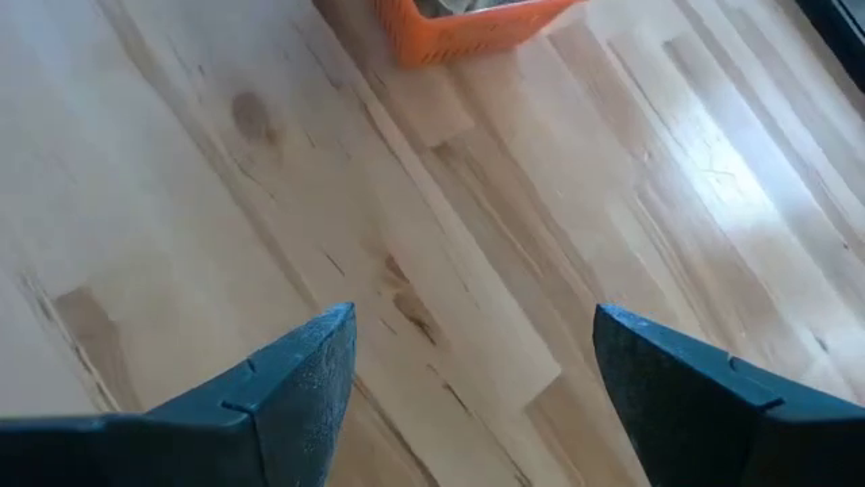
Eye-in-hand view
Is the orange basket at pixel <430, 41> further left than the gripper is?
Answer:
Yep
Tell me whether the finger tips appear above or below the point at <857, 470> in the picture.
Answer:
Above
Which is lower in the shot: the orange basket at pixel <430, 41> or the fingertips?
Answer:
The fingertips
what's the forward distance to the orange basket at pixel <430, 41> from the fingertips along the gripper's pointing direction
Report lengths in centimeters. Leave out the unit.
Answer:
14.5
